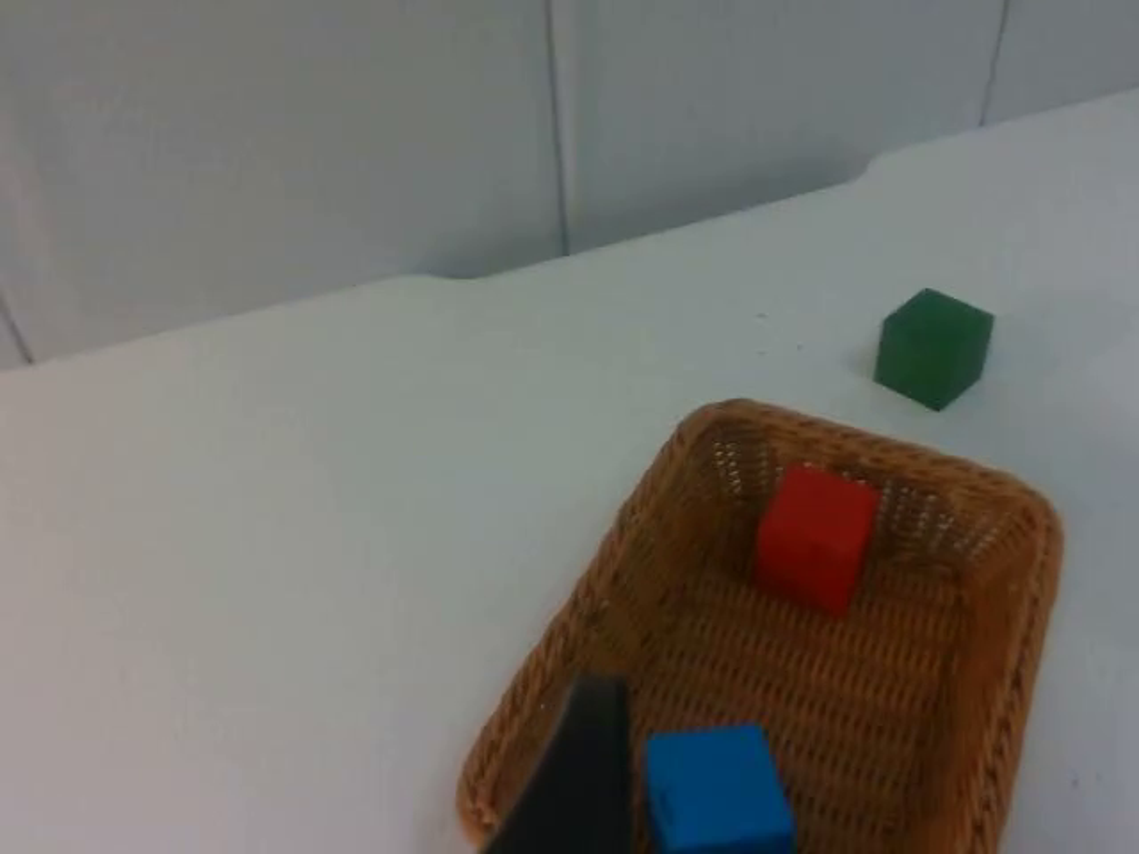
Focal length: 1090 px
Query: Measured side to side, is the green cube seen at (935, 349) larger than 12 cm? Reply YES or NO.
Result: NO.
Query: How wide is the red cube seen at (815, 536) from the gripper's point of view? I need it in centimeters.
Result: Roughly 5.1 cm.
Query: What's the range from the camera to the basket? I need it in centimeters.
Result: Roughly 51.7 cm.
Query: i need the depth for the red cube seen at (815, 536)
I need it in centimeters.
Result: Roughly 52.8 cm.
